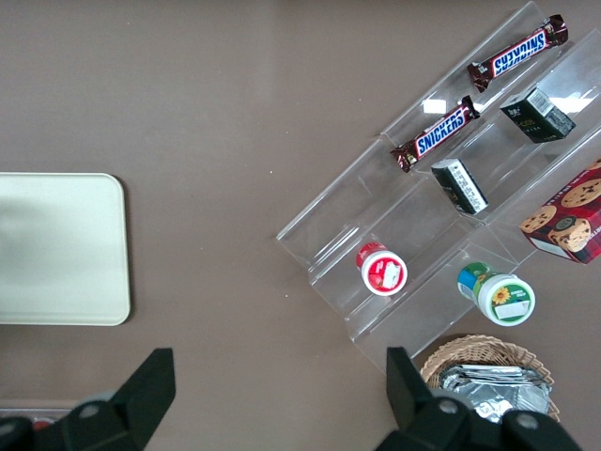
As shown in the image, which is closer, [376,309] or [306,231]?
[376,309]

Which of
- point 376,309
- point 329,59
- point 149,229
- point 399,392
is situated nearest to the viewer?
point 399,392

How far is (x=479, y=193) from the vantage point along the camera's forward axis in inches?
17.59

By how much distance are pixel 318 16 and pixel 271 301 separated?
455 millimetres

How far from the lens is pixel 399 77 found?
1.886ft

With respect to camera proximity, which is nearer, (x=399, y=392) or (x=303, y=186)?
(x=399, y=392)

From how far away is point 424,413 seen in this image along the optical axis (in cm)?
9.8

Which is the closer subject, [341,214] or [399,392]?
[399,392]

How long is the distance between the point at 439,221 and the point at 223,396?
1.574 feet

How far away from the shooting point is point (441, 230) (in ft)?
1.99

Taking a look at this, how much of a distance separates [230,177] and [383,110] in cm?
26.4

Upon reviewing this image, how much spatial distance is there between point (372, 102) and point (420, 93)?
0.243 ft

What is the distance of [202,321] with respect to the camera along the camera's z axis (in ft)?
2.10

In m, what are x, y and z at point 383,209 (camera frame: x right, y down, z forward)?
(0.124, -0.022, 0.599)

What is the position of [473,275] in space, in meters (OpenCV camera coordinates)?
(0.187, 0.059, 0.418)

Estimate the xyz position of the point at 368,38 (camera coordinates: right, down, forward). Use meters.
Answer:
(0.094, -0.280, 0.568)

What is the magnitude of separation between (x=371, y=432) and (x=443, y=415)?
660 millimetres

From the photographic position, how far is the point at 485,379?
577 millimetres

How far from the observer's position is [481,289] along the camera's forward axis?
1.278ft

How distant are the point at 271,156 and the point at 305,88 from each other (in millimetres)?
117

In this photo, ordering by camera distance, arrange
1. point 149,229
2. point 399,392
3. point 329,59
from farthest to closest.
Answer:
point 149,229 > point 329,59 > point 399,392

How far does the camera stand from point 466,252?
510 millimetres

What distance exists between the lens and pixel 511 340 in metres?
0.63
